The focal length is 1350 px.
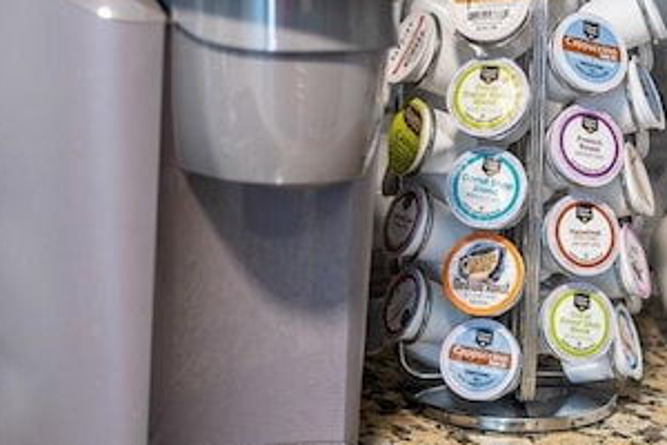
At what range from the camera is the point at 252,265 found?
83 cm

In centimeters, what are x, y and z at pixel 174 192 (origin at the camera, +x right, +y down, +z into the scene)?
(-9, -2, 78)

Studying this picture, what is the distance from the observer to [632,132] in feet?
3.42

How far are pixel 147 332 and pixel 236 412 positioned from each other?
0.34 ft

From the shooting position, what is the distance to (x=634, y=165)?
105cm

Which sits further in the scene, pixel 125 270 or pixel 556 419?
pixel 556 419

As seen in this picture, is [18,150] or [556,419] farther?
[556,419]

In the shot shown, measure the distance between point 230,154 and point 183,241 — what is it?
0.08 m

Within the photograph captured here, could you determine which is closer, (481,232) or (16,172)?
(16,172)

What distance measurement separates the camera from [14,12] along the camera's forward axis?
30.9 inches

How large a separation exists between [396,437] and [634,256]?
0.76ft

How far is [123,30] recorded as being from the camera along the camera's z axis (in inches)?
28.5

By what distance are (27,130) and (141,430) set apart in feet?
0.61

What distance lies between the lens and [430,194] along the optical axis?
1.04 meters

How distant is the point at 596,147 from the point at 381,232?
253 mm

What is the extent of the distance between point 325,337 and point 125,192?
18 cm

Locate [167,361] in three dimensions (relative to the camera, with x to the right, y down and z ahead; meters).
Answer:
(-0.10, 0.08, 0.81)

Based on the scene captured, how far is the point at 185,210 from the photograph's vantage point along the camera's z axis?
793 mm

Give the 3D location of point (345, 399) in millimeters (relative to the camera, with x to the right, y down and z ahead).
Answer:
(8, 115, 880)

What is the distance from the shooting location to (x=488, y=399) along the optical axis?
1008 millimetres

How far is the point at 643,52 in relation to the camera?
107 cm
